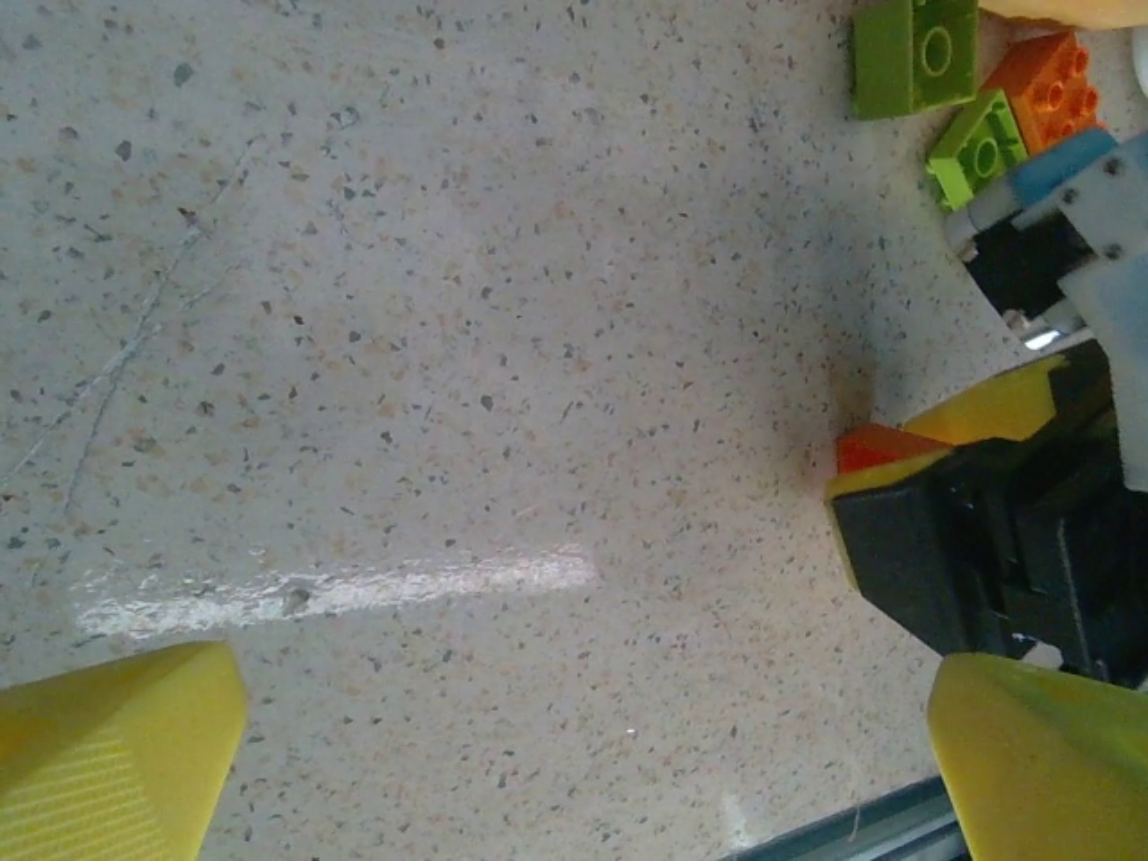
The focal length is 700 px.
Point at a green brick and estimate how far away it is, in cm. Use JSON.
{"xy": [915, 45], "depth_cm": 20.6}
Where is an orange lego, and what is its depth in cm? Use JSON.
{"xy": [1043, 79], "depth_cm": 23.8}
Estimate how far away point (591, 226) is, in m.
0.188
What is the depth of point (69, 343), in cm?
13.8
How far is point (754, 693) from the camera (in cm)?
27.3
